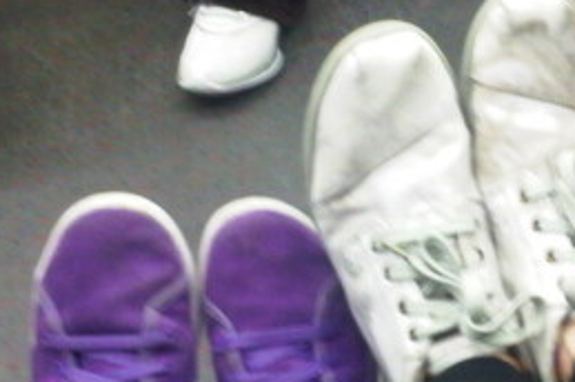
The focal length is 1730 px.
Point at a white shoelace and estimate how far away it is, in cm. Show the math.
Location: (454, 289)
Edges: (378, 238), (522, 340)
Size in pixels = √((522 − 378)² + (340 − 238)²) = 176 px
Actual size ≈ 10.1 cm
Depth = focal length × actual size / size in pixels = 1730 × 10.1 / 176 = 99.3 cm
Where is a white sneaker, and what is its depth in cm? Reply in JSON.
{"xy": [551, 161], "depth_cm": 104.3}
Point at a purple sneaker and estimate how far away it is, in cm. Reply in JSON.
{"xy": [114, 352], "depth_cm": 102.3}
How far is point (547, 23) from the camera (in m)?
1.076
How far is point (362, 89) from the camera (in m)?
1.035
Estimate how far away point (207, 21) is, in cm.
135.0
